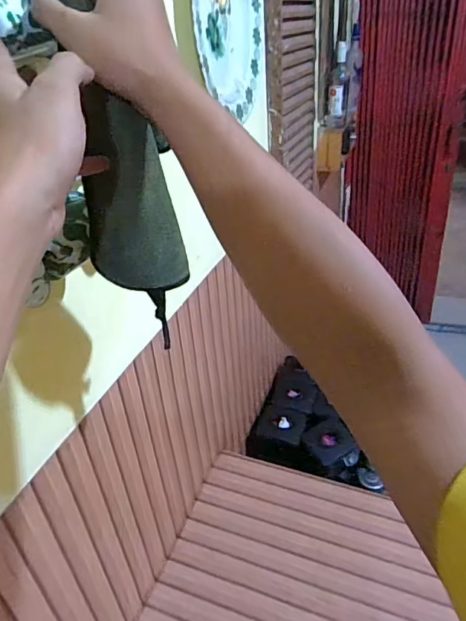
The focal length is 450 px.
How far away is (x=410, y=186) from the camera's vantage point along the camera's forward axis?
7.131 ft

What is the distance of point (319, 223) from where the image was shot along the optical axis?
0.952 ft

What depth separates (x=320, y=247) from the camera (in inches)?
11.35

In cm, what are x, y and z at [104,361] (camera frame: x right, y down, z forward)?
(-17.8, 6.8, 65.0)

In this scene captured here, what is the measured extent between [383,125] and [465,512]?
84.73 inches

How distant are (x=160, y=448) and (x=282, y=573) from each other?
1.102 feet

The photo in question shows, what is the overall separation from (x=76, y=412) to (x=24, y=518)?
4.88 inches

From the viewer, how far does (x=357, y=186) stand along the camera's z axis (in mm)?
2244

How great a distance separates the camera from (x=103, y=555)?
0.740m

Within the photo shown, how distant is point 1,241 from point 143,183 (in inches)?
7.00

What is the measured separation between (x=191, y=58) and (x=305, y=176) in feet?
2.451

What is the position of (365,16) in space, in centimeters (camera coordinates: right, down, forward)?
(56.9, -126.5, 181.5)

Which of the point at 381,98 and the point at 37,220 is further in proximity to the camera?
the point at 381,98

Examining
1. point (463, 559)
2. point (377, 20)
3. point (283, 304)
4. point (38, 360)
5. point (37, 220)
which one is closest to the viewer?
point (463, 559)

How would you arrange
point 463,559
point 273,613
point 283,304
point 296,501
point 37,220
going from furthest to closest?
point 296,501 > point 273,613 > point 283,304 > point 37,220 > point 463,559

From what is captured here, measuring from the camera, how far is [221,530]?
989 mm

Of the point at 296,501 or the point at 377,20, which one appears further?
the point at 377,20

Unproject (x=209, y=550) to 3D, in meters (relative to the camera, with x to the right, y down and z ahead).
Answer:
(-0.046, 0.472, 0.963)

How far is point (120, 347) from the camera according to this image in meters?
0.681

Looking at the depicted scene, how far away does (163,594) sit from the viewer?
902 millimetres

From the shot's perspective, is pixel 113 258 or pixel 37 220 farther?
pixel 113 258

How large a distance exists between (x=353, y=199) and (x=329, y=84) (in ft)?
2.800

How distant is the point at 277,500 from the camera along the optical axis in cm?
101.3
